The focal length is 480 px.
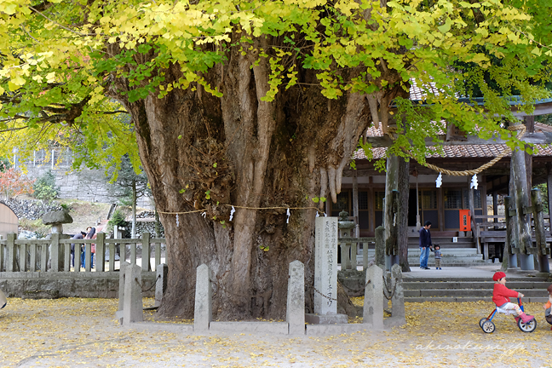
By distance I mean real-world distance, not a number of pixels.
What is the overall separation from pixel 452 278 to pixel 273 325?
22.5ft

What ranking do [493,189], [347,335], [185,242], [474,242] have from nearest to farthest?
[347,335] < [185,242] < [474,242] < [493,189]

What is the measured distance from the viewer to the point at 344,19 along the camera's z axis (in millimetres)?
5758

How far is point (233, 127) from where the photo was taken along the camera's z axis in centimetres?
748

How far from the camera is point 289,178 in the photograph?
7699 mm

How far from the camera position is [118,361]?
5230 millimetres

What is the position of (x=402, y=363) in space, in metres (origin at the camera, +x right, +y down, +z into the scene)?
(1.37, 1.95, 5.17)

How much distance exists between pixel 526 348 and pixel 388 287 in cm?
367

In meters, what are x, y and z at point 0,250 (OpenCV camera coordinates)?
(-7.06, 1.69, 12.22)

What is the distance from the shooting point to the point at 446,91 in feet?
25.3

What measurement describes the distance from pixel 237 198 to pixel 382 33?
11.0 feet

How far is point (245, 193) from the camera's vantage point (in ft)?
24.4

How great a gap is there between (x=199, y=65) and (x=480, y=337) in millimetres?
5311

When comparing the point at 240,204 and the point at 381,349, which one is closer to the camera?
the point at 381,349

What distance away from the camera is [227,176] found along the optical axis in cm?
723

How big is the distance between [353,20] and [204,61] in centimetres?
199

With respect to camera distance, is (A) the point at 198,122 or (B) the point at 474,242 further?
(B) the point at 474,242

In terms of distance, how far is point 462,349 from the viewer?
5855 mm

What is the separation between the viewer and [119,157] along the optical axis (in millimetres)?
12070

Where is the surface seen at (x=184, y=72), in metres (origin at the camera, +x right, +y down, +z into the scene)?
(-1.32, -1.61, 6.89)

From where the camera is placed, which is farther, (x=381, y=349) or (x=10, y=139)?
(x=10, y=139)

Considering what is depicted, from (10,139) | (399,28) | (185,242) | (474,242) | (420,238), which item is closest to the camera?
(399,28)

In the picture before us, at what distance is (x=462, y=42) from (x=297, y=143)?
2.85 metres
